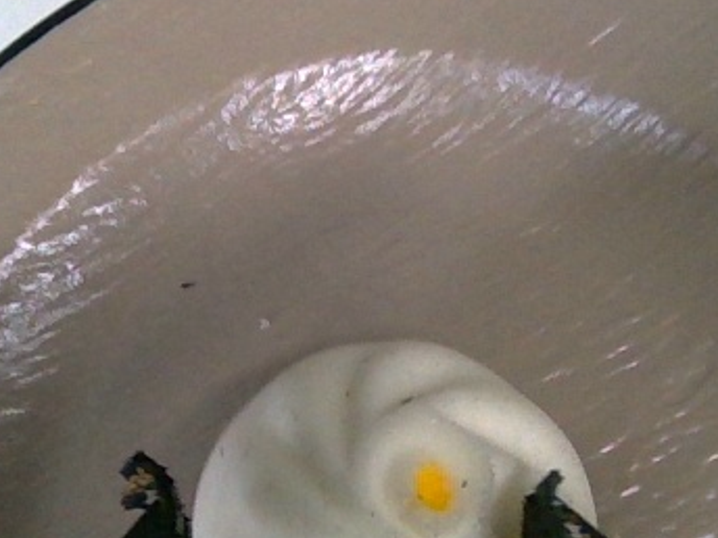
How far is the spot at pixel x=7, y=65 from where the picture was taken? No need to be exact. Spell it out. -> Sixteen centimetres.
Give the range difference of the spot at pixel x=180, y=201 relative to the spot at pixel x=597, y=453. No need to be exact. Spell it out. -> Three centimetres.
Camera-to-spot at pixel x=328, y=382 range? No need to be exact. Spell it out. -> Twelve centimetres.
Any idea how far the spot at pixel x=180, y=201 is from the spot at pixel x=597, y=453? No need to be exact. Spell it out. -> Nine centimetres.
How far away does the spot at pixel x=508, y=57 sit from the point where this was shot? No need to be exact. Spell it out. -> Sixteen centimetres.
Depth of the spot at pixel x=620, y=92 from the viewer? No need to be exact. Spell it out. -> Fifteen centimetres.
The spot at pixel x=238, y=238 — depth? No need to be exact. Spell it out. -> Seventeen centimetres.
